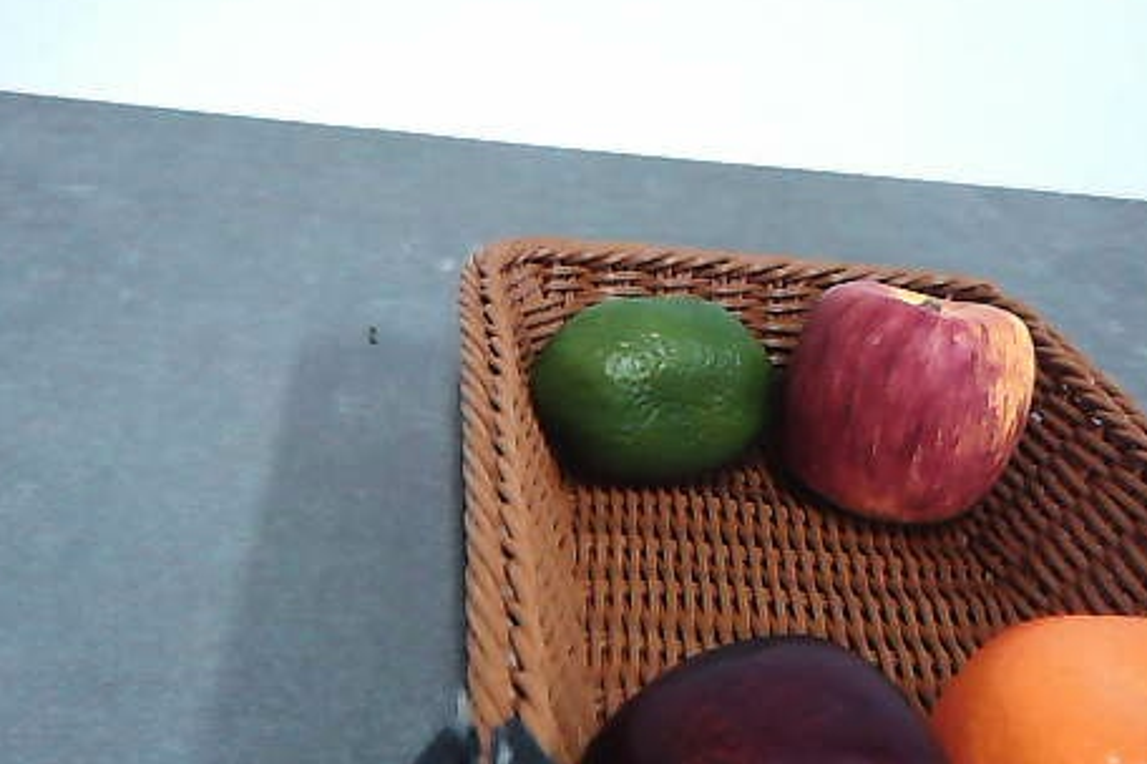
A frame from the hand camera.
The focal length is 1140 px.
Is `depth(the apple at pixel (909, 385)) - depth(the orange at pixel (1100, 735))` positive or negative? positive
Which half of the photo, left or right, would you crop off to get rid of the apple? right
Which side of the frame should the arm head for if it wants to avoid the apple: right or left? left
